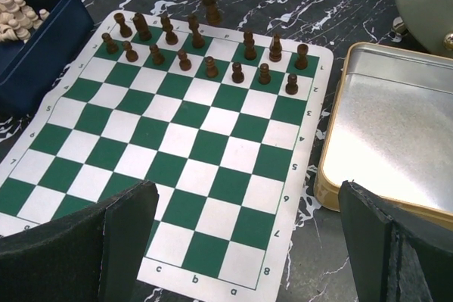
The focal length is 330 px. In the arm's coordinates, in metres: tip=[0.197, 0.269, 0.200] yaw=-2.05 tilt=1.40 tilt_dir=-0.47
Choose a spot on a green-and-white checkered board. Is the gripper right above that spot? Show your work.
Green-and-white checkered board: at (136, 121)
Spot straight below the gripper: (263, 267)
Error right in the image: about -0.147 m
Error up in the image: about 0.166 m
Image right, in the arm's axes = (cos(yaw), sin(yaw)) = (cos(-2.05), sin(-2.05)) = (-0.461, -0.887)
Image up, in the arm's axes = (-sin(yaw), cos(yaw)) = (0.887, -0.461)
Move = error right * image right + error up * image up = -0.147 * (-0.461, -0.887) + 0.166 * (0.887, -0.461) = (0.215, 0.054) m
Target = tip + move = (0.197, 0.269) + (0.215, 0.054) = (0.412, 0.323) m
Length of the move = sqrt(0.215^2 + 0.054^2) = 0.222 m
Lined up (within 0.02 m)? 0.222 >= 0.02, so no
